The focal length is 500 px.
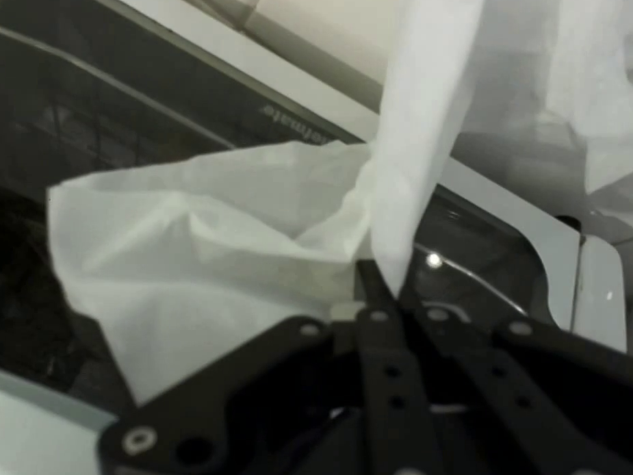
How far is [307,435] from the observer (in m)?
0.118

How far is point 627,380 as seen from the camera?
4.11 inches

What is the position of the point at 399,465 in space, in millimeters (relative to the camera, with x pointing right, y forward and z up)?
(12, 73, -33)

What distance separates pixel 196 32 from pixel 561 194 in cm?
19.4

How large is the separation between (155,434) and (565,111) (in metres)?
0.205

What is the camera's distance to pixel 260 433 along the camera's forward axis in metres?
0.106

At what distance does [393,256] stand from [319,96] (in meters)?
0.097

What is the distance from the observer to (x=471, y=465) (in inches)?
3.31

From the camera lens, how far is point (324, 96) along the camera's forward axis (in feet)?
0.736

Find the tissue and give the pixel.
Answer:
[207,244]

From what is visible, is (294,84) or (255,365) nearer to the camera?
(255,365)

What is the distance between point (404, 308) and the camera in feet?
0.446

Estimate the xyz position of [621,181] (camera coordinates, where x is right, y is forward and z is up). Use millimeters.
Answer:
(142, 242, 26)

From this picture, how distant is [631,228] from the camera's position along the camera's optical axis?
10.37 inches

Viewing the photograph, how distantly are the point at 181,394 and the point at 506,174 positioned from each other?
21.6cm

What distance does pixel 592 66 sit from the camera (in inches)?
7.67

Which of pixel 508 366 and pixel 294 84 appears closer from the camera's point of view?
pixel 508 366

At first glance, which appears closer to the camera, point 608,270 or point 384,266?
point 384,266
